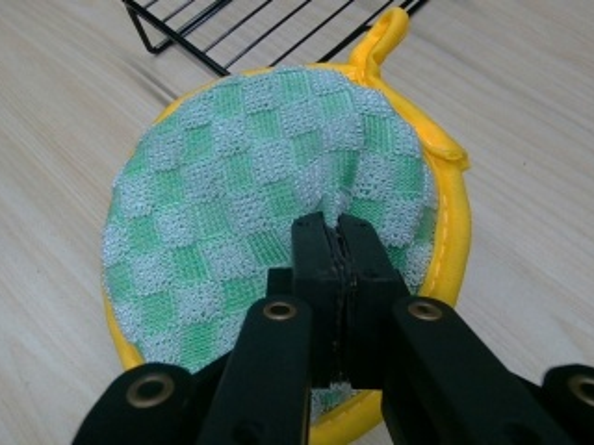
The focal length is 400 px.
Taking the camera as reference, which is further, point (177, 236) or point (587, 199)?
point (587, 199)

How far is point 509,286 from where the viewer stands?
8.18 inches

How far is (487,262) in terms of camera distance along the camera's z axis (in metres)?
0.213

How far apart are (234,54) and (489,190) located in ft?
0.595

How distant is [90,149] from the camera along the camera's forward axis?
0.797ft

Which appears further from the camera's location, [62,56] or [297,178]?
[62,56]

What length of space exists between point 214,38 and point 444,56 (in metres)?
0.155

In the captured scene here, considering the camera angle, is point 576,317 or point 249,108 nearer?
point 249,108

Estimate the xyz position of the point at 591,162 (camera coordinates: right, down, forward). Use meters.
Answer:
(0.170, -0.035, 0.234)

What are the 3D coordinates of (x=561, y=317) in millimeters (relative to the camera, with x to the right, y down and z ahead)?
(132, 48, 201)

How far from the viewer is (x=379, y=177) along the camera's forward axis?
122 mm

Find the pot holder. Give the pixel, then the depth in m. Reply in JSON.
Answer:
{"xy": [271, 223], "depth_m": 0.121}

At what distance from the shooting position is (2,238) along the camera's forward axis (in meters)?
0.223

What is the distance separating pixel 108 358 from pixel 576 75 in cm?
32.2

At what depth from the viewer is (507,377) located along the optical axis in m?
0.056

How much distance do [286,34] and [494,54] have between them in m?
0.138

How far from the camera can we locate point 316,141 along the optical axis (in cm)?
12.4

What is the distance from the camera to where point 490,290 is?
0.207 meters
